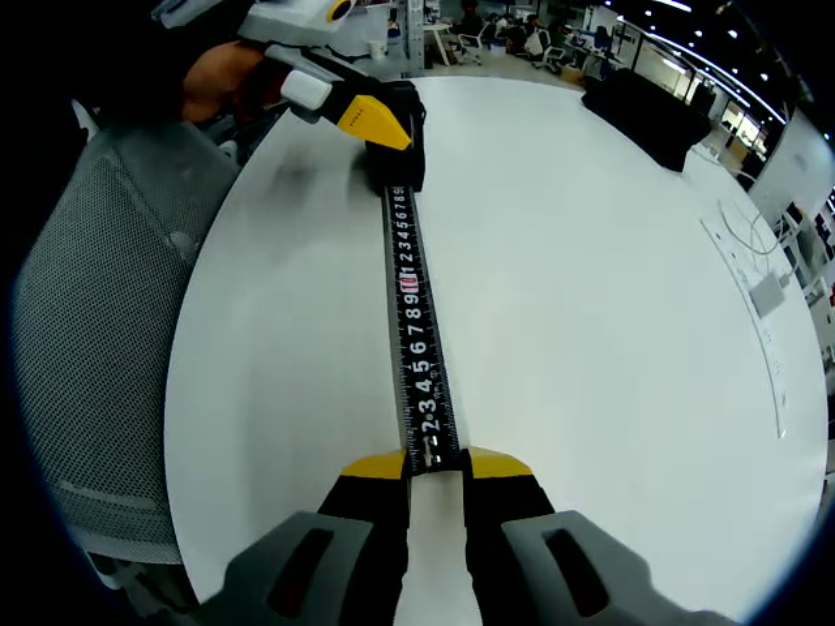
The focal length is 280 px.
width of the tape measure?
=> about 0.023 metres
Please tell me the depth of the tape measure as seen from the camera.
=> about 0.120 metres
